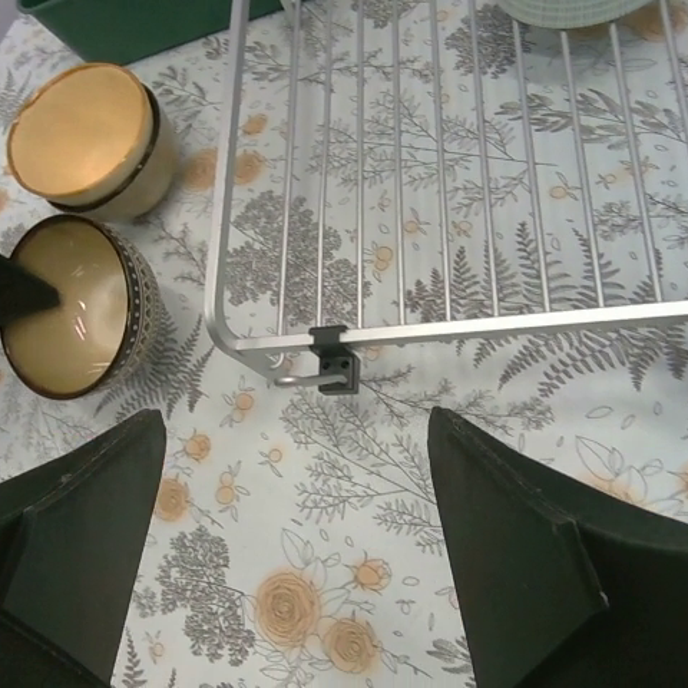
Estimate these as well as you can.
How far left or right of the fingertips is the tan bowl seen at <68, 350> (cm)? left: 15.3 centimeters
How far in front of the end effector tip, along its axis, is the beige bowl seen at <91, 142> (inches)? 11.3 inches
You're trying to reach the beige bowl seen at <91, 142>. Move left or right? left
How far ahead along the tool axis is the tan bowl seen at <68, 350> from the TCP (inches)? 6.2 inches
